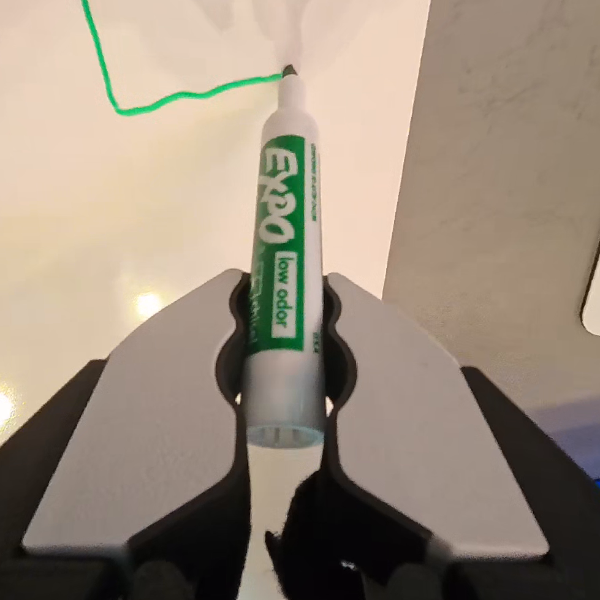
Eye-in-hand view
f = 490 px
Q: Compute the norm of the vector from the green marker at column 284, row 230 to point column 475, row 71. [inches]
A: 4.4
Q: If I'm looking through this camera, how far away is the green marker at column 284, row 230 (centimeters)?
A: 11.7
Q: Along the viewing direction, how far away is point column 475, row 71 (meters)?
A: 0.180
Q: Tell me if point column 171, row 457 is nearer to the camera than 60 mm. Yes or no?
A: no
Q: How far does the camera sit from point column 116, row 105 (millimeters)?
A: 155
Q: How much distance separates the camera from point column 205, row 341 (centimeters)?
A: 9.9
